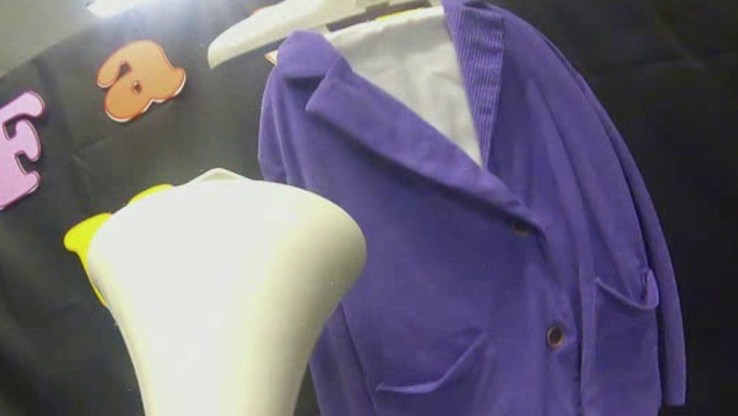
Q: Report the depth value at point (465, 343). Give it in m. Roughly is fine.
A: 0.42 metres
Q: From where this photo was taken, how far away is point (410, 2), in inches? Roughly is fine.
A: 18 inches
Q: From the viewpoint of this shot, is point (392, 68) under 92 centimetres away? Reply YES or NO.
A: YES
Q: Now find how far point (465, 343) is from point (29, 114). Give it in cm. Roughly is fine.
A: 117 centimetres
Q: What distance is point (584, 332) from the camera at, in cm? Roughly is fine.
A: 39 centimetres
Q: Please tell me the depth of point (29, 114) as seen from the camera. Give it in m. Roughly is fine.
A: 0.91 metres
